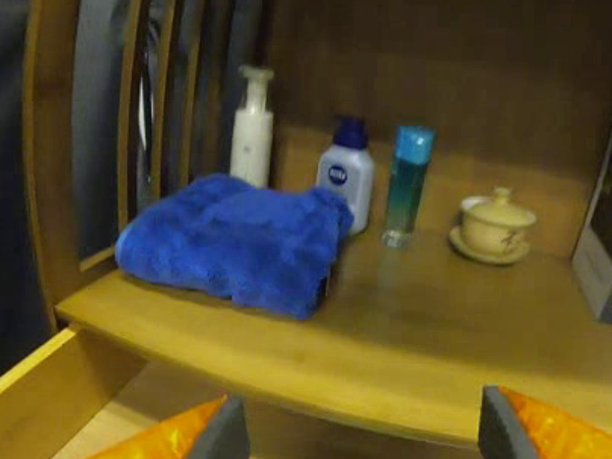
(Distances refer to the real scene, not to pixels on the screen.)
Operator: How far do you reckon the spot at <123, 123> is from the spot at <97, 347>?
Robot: 21 cm
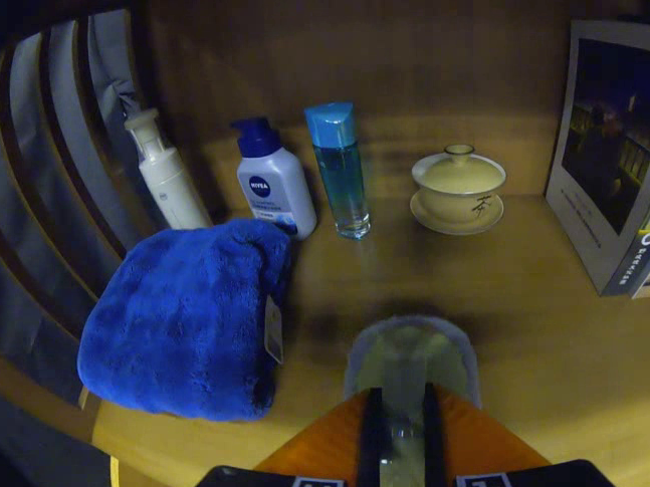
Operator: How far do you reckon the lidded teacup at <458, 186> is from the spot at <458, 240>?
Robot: 7 cm
